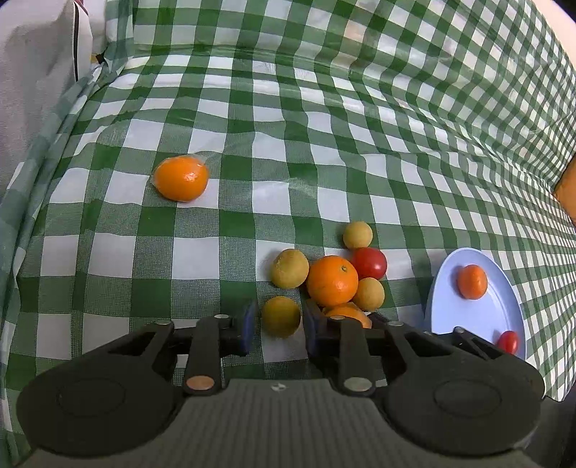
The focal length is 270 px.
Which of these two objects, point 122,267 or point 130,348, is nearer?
point 130,348

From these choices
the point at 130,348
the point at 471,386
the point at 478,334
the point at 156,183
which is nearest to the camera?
the point at 471,386

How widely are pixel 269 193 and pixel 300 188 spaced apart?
0.097 feet

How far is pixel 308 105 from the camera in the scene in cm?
29.7

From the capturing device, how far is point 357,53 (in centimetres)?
33.0

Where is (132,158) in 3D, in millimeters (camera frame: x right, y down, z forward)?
(-125, -69, 193)

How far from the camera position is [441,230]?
10.60 inches

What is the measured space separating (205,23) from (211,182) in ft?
0.83

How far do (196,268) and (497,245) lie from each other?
0.41 m

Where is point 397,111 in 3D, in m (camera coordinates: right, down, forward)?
(0.182, -0.201, 0.357)

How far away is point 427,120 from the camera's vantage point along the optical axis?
38.2 cm

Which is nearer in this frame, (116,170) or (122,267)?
(122,267)

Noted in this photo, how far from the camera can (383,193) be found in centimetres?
26.6

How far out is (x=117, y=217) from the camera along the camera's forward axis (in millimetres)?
169

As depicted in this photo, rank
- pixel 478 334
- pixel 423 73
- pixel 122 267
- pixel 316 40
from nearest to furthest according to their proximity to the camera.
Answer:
1. pixel 122 267
2. pixel 478 334
3. pixel 316 40
4. pixel 423 73

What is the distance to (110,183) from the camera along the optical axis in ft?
0.58

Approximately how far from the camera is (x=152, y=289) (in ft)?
0.52

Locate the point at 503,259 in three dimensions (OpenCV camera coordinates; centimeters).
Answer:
(33.8, 3.0, 30.1)

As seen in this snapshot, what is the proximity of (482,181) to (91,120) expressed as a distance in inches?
22.66

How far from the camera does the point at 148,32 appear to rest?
24.8 centimetres

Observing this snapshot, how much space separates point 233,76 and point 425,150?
0.28 m

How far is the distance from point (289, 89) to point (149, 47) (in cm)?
21.2

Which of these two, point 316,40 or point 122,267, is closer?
point 122,267
